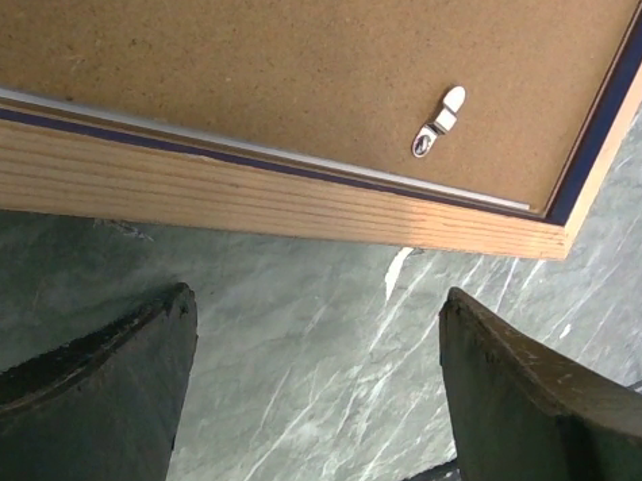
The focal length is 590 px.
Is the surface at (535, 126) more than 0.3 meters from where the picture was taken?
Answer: No
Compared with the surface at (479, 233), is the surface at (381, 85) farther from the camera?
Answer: No
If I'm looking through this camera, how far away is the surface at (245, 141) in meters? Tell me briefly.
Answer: Somewhere near 0.133 meters.
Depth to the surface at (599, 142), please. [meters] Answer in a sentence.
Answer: The camera is 0.221 meters from the surface at (599, 142).
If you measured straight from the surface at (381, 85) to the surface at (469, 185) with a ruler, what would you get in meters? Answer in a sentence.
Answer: My estimate is 0.060 meters.
